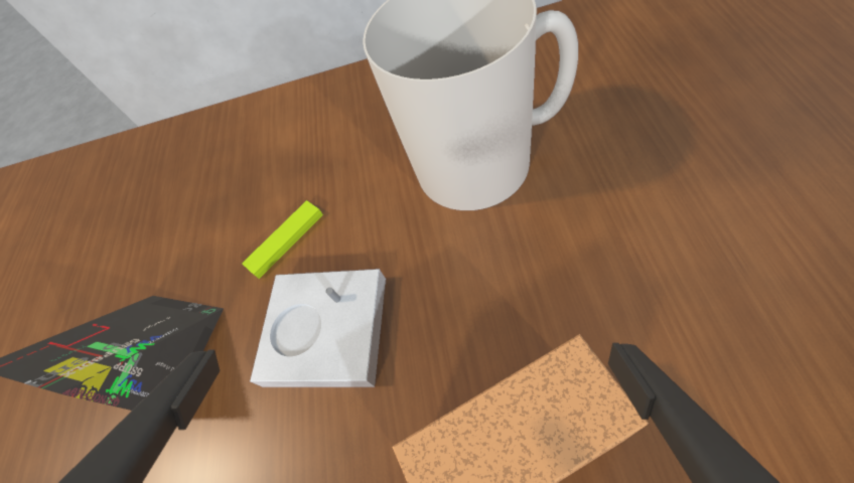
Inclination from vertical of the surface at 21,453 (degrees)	90
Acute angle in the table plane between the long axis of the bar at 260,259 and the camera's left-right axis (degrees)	49
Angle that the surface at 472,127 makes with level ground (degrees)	88
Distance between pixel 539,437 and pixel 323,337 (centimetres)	13.1
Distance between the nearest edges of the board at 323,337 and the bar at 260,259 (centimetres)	2.0
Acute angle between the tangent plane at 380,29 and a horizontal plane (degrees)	89
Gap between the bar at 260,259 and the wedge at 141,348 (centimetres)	2.8
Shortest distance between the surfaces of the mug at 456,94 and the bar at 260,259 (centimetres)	7.1
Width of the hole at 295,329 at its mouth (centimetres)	3.2
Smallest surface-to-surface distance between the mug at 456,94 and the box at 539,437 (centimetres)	10.8
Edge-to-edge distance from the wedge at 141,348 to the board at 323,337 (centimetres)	4.1
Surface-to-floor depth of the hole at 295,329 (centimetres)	0.3
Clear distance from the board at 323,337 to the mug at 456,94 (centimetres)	6.2
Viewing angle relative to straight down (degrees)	33
